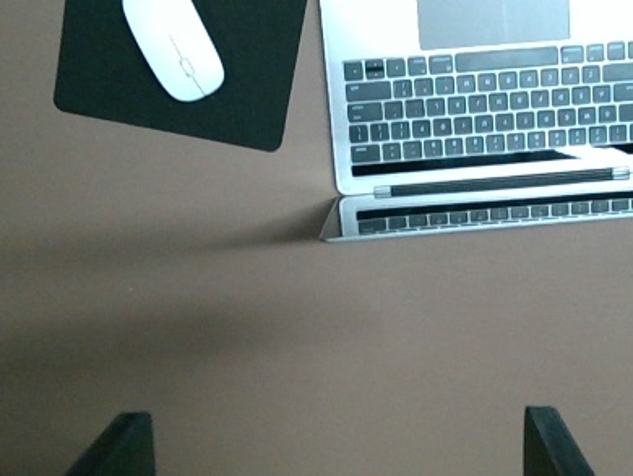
Estimate how far from the lens pixel x=593, y=177 is.
54.9 cm
what depth is pixel x=305, y=117 at
56.3 cm
Let me check the distance from pixel x=283, y=324 to pixel x=219, y=259.
8.5 cm
How far back from the lens is pixel x=283, y=324?
60.9 cm
